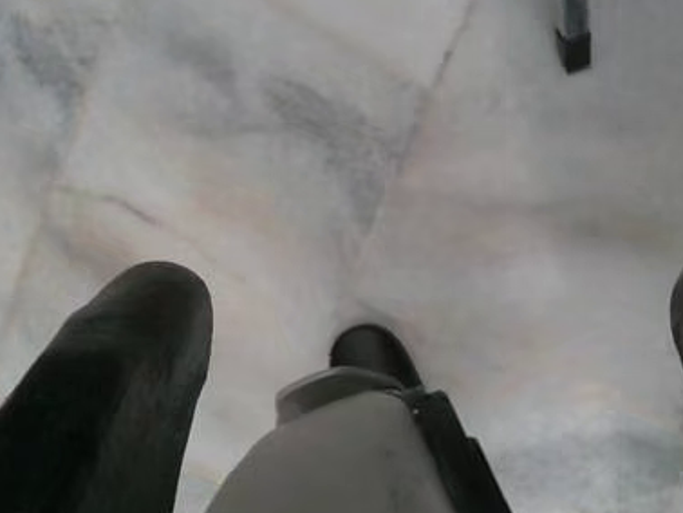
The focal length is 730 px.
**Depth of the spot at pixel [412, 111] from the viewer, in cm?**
58.8 centimetres.

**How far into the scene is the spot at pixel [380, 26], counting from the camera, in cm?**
58.9 centimetres.

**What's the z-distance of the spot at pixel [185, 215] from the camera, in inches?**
24.0 inches.

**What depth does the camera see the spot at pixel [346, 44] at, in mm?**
593 millimetres.

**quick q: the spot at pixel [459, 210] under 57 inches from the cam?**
Yes.

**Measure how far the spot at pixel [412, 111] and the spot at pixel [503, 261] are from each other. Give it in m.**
0.142 metres.

